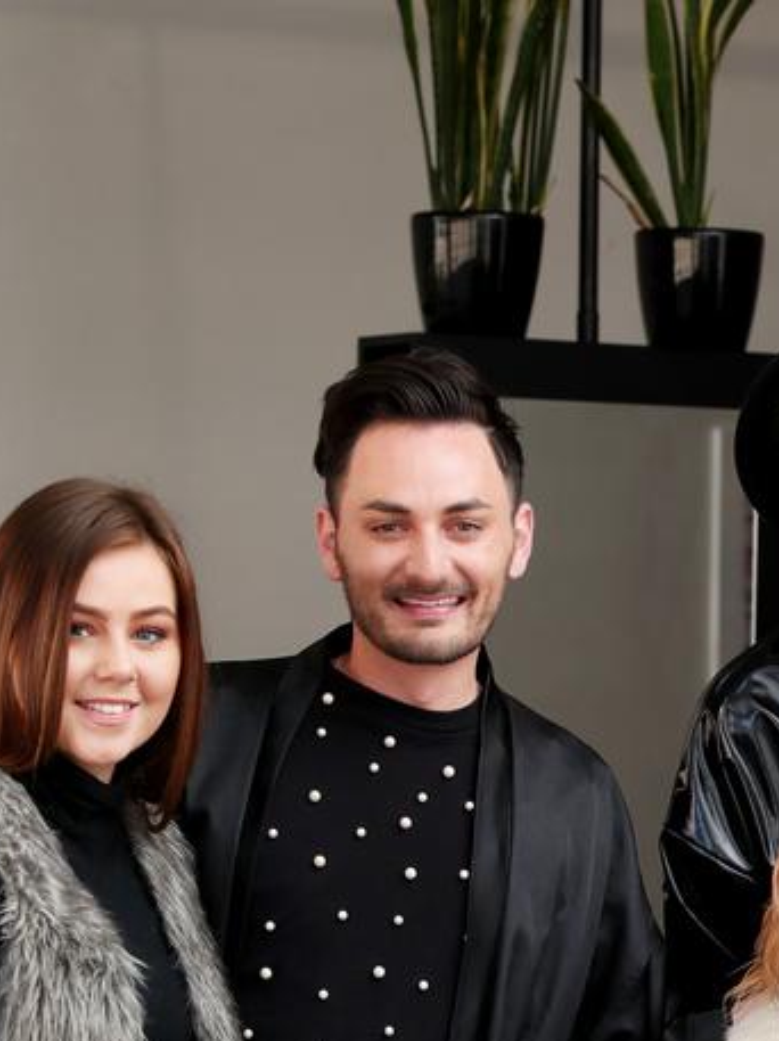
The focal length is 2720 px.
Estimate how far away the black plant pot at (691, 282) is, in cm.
594.1
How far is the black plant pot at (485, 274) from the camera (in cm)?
569.1
